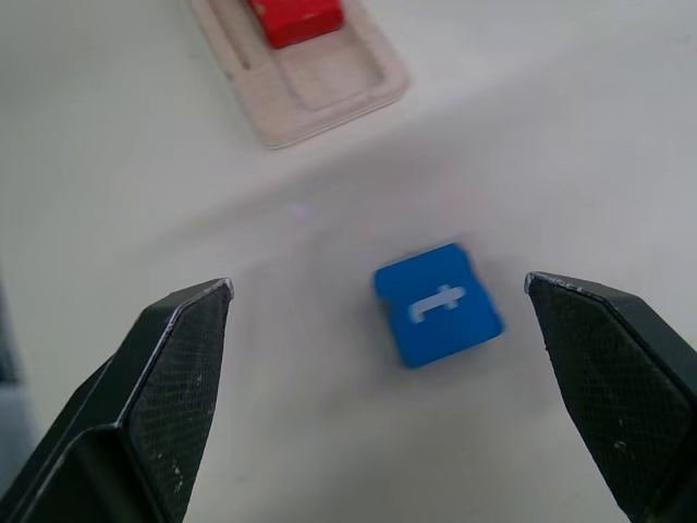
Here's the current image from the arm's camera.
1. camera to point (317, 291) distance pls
Approx. 12.9 cm.
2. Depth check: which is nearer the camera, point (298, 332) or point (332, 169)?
Point (298, 332).
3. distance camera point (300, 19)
Approx. 16.0 cm.
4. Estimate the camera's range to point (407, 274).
Approx. 12.5 cm.
